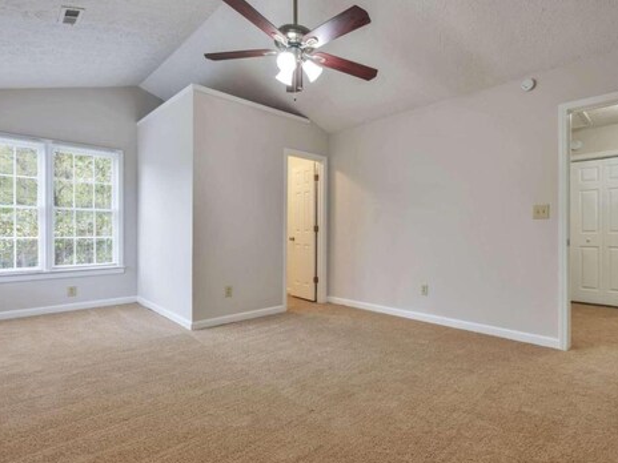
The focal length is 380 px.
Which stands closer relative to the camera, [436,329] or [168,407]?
[168,407]

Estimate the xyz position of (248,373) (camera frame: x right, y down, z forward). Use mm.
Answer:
(-423, 1030, 2822)

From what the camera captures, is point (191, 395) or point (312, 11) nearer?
point (191, 395)

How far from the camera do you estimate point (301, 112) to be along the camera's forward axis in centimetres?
514

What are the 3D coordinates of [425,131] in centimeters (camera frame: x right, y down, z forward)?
(133, -114, 416)

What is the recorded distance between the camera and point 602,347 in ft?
10.1

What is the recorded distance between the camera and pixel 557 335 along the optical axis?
310 centimetres

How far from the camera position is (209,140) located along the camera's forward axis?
4.26 m

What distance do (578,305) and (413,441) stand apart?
446cm

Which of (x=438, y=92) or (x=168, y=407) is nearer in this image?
(x=168, y=407)

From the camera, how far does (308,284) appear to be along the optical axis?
5567 millimetres

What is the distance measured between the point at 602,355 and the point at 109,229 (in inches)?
229

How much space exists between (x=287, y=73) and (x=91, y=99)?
3.65m

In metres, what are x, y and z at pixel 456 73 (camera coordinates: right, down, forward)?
(1.45, -1.54, 3.55)

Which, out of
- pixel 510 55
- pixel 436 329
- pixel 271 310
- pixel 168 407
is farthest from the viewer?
pixel 271 310

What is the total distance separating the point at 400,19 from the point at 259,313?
134 inches

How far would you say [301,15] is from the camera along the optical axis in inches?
136

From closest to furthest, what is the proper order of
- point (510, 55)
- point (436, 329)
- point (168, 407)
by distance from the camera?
point (168, 407) < point (510, 55) < point (436, 329)

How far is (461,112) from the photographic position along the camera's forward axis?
12.5 ft

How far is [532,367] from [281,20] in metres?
3.69

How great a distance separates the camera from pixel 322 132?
5.34 m

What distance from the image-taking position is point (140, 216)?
5.47m

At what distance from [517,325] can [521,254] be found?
668mm
